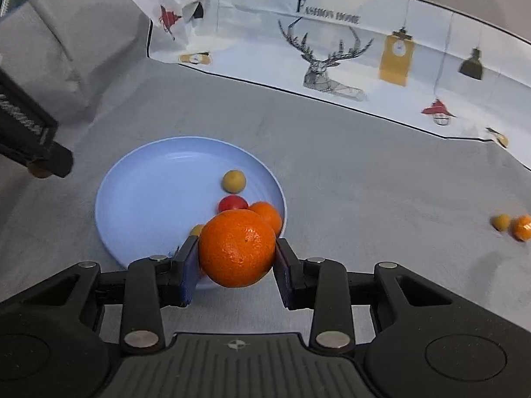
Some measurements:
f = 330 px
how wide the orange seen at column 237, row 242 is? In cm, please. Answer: Around 3.0 centimeters.
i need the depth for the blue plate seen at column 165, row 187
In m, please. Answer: Around 0.352 meters.
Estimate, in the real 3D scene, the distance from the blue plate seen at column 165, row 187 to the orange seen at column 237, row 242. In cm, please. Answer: Around 24.2 centimeters.
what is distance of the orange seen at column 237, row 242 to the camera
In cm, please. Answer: Around 12.4 centimeters.
